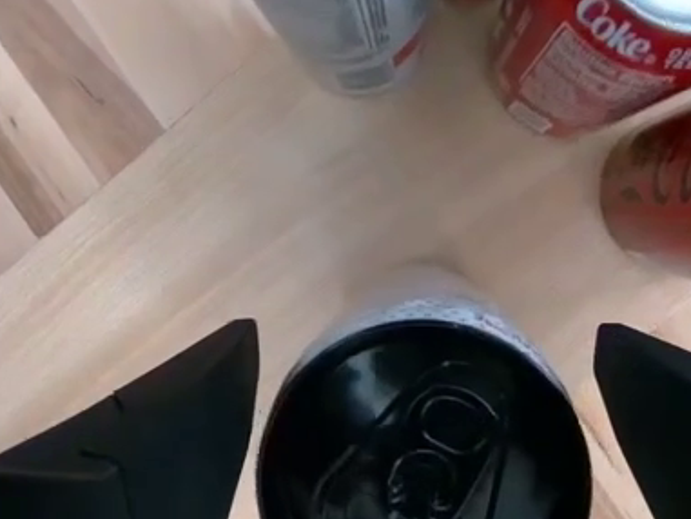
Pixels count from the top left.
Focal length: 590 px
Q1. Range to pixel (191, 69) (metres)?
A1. Close to 0.300 m.

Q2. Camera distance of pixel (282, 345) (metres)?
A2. Approximately 0.260 m.

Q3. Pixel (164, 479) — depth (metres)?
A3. Around 0.070 m.

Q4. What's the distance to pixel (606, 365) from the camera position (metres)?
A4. Approximately 0.101 m.

